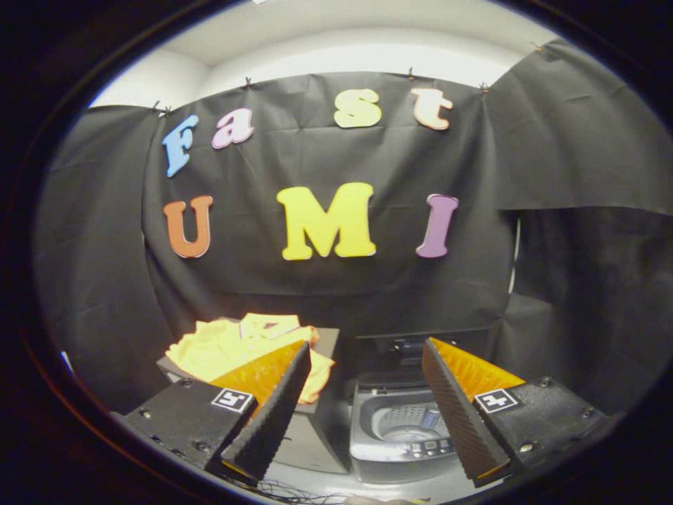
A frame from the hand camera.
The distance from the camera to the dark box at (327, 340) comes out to 20 inches.
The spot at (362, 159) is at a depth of 33 inches.
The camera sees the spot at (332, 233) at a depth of 35 inches.
